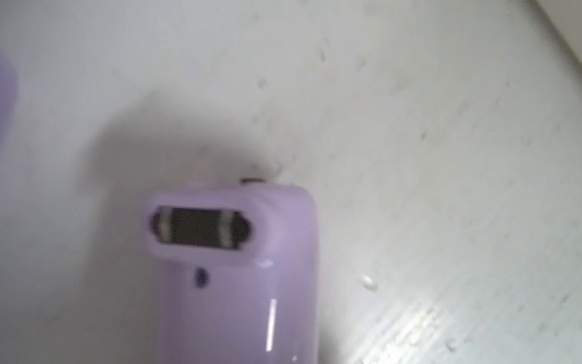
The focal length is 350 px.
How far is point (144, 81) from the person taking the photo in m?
0.092

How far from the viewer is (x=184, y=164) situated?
0.307 ft

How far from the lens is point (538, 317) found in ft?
0.377

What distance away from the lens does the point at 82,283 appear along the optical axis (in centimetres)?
8.9

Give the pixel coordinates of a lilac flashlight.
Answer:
(234, 349)

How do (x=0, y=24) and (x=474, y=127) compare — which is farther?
(x=474, y=127)

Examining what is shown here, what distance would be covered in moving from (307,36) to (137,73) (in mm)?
46

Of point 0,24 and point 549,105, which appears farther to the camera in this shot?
point 549,105

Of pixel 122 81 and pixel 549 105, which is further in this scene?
pixel 549 105

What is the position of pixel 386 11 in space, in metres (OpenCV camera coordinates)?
(0.026, -0.043, 0.104)

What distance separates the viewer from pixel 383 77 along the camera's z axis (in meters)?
0.104

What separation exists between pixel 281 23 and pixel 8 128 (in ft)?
0.243

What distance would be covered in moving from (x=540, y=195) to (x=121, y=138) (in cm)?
12.4

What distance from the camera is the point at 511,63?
11.1 cm

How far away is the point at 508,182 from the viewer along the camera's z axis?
112mm

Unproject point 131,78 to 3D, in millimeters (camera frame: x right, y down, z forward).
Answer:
(-41, -25, 91)

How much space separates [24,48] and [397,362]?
13.1 cm

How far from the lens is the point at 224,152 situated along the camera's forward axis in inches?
3.75
